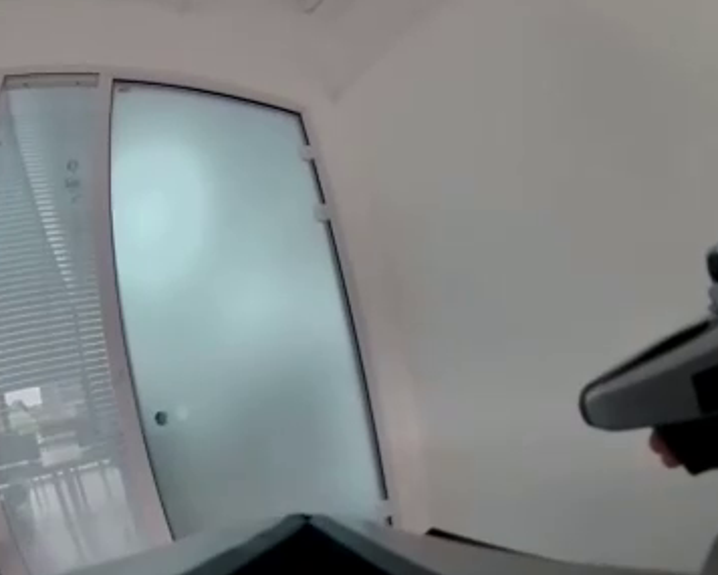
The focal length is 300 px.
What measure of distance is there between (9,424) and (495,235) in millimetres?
1522

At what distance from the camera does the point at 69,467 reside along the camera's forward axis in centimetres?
42.4

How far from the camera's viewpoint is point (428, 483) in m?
1.182

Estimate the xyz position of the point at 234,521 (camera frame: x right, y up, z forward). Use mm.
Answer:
(-341, -675, 658)

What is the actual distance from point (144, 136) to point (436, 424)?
1556 mm

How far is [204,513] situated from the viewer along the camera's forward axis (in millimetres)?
613

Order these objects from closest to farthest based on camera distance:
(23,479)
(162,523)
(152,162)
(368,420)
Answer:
(23,479), (162,523), (152,162), (368,420)

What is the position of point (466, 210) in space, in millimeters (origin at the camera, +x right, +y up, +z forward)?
(392, 284, 1142)

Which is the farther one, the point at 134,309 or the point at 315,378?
the point at 315,378

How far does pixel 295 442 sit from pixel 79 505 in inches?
26.26

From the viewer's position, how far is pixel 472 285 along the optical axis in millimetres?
1123

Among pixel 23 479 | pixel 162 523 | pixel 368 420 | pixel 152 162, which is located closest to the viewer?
pixel 23 479

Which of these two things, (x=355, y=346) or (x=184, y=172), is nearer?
(x=184, y=172)

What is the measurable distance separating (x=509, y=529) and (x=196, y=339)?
1.332m

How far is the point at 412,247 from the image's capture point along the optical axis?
1.302 meters

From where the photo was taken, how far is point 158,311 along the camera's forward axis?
73.6 cm

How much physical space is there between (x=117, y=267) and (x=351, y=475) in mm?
1061

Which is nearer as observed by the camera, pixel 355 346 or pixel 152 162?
pixel 152 162

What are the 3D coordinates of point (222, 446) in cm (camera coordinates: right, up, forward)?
(-38.2, -44.8, 72.3)

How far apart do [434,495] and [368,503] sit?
347mm

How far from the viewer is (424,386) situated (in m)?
1.241

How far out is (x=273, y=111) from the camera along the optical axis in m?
1.331

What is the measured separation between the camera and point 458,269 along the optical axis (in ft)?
3.808
